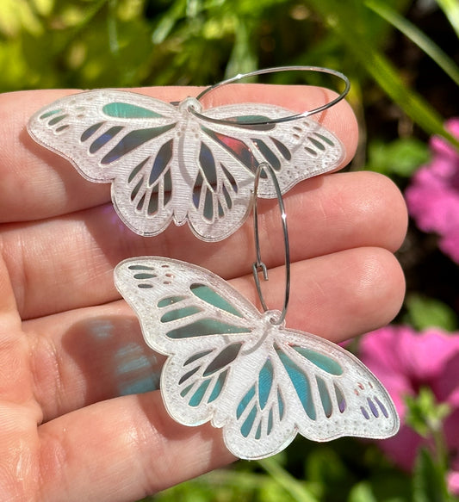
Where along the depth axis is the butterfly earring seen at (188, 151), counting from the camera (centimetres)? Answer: 18 centimetres
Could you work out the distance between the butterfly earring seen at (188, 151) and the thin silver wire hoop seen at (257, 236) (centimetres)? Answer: 2 centimetres
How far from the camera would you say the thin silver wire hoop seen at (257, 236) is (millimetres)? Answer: 182 millimetres
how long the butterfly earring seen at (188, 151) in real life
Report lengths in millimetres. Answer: 56 millimetres
